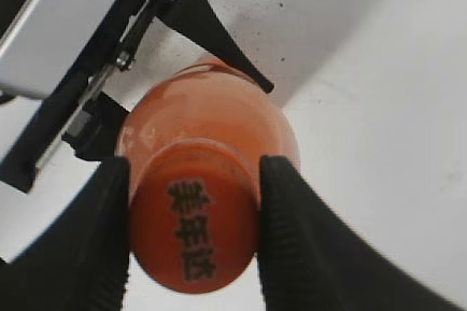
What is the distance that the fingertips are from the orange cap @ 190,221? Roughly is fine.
That's about 1 cm.

